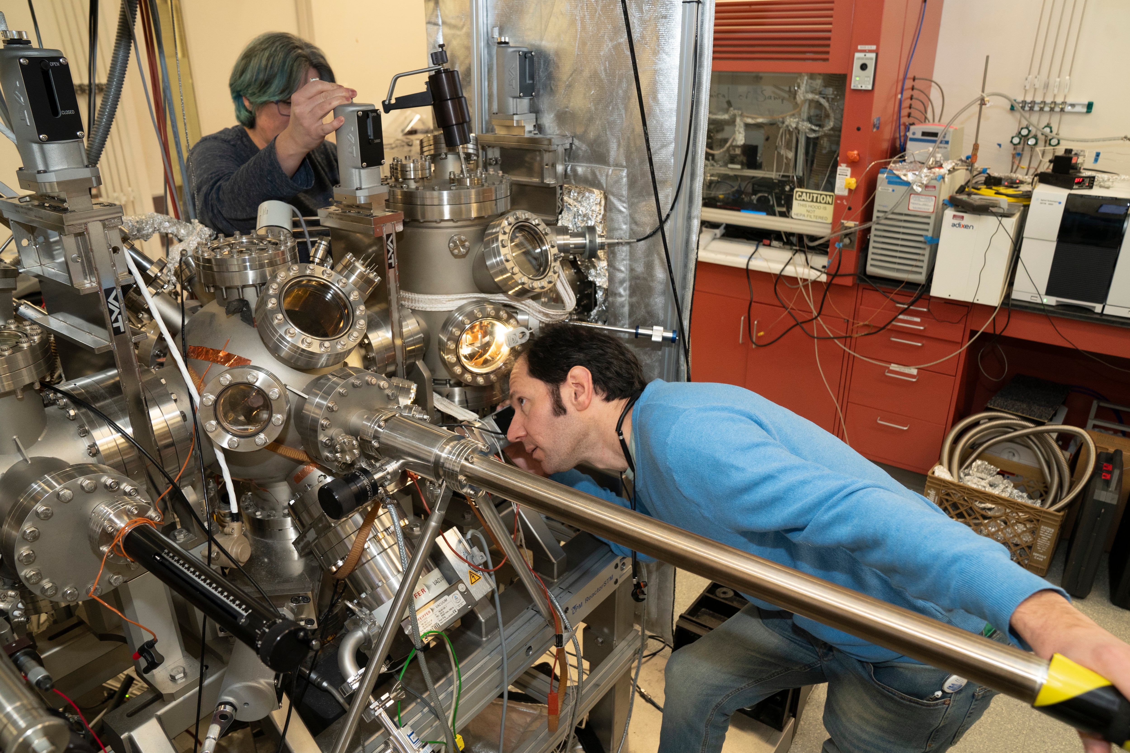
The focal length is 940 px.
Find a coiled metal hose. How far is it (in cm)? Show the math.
Position in the image: (1027, 436)
Edges: (949, 430), (1093, 470)
Span in pixels = sqrt((1093 - 949)^2 + (470 - 430)^2) = 149 px
Real span: about 40.5 cm
Depth = focal length * real span / span in pixels = 940 * 40.5 / 149 = 255.5 cm
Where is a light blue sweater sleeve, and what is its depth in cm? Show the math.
Position in the image: (834, 512)
Edges: (651, 434), (1065, 596)
Span in pixels = sqrt((1065 - 651)^2 + (596 - 434)^2) = 445 px
Real span: about 51.7 cm
Depth = focal length * real span / span in pixels = 940 * 51.7 / 445 = 109.2 cm
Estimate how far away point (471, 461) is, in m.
1.00
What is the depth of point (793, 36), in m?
2.71
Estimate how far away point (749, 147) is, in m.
3.10
